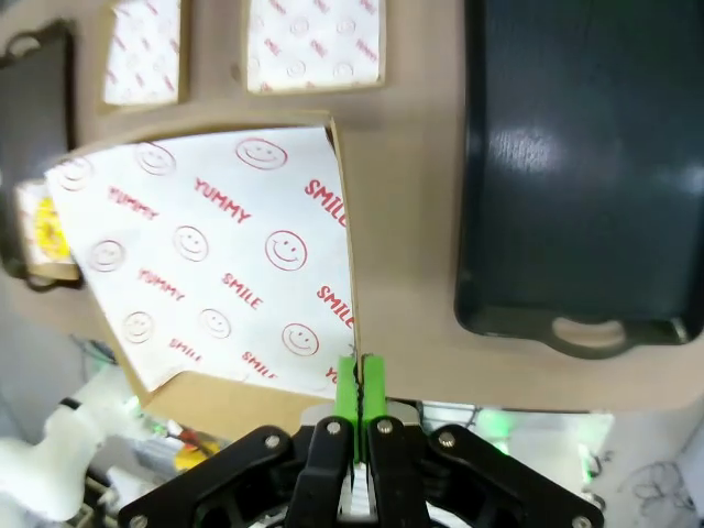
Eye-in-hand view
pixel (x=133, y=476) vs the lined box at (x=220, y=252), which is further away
pixel (x=133, y=476)
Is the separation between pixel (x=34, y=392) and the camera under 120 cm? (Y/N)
N
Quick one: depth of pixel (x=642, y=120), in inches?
10.9 in
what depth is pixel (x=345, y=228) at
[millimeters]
140 mm
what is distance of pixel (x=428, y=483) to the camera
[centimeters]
9.7 cm
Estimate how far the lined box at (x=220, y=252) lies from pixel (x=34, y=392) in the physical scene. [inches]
124.2 in
